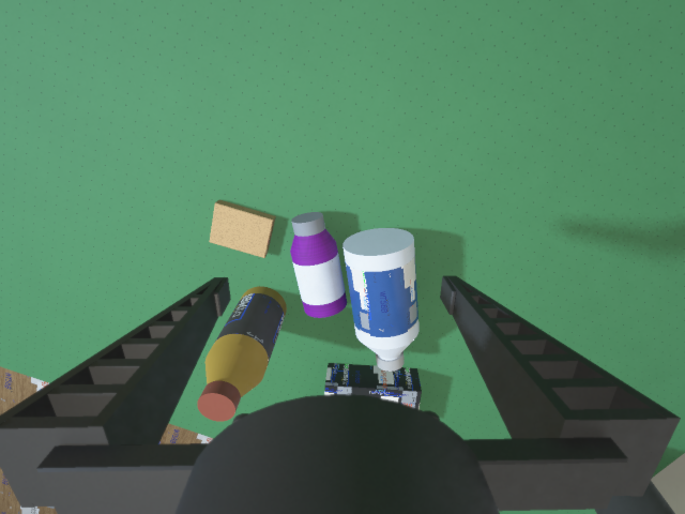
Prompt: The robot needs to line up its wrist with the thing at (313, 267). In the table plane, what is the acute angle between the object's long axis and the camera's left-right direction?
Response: 81 degrees.

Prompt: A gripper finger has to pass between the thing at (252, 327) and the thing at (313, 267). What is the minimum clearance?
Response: 3 cm.

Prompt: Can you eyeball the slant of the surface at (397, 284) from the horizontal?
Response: 25 degrees.

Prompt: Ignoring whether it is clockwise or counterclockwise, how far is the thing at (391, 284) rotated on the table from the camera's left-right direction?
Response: 82 degrees.

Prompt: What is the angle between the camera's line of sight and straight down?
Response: 25 degrees.

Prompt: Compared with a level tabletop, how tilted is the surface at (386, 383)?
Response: 89 degrees.

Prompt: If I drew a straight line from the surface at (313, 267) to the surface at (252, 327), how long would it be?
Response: 8 cm.

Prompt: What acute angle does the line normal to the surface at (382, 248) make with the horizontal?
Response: 0 degrees.

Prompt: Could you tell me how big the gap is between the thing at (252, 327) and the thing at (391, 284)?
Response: 8 cm.

